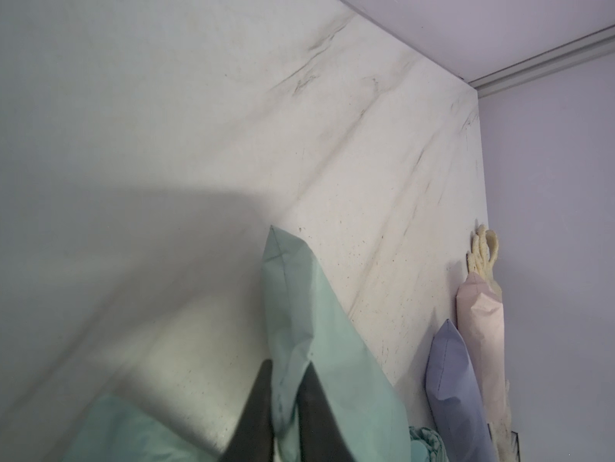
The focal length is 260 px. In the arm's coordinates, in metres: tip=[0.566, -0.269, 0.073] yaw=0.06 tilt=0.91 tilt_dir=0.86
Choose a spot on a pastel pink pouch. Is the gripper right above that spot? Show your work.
Pastel pink pouch: at (481, 332)
Where the gripper would land: (230, 345)
Offset right in the image ≈ 0.338 m
Offset up in the image ≈ -0.042 m, ignoring height (the point only appears above the landing spot because of the viewpoint)
Image right, in the arm's axes = (cos(yaw), sin(yaw)) = (cos(0.06), sin(0.06)) = (0.998, 0.060)
Image up, in the arm's axes = (-sin(yaw), cos(yaw)) = (-0.060, 0.998)
Move = offset right × image right + offset up × image up = 0.338 × (0.998, 0.060) + (-0.042) × (-0.060, 0.998) = (0.340, -0.022) m
New position = tip + move = (0.566, -0.269) + (0.340, -0.022) = (0.906, -0.291) m
Distance to move = √(0.340² + (-0.022)²) = 0.341 m
Lined up (within 0.02 m)? 0.341 ≥ 0.02, so no
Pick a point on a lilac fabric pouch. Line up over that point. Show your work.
Lilac fabric pouch: at (452, 384)
Where the gripper would land: (230, 345)
Offset right in the image ≈ 0.230 m
Offset up in the image ≈ -0.072 m
Image right, in the arm's axes = (cos(yaw), sin(yaw)) = (cos(0.06), sin(0.06)) = (0.998, 0.060)
Image up, in the arm's axes = (-sin(yaw), cos(yaw)) = (-0.060, 0.998)
Move = offset right × image right + offset up × image up = 0.230 × (0.998, 0.060) + (-0.072) × (-0.060, 0.998) = (0.234, -0.058) m
New position = tip + move = (0.566, -0.269) + (0.234, -0.058) = (0.800, -0.327) m
Distance to move = √(0.234² + (-0.058)²) = 0.241 m
Lined up already (within 0.02 m)? 0.241 ≥ 0.02, so no
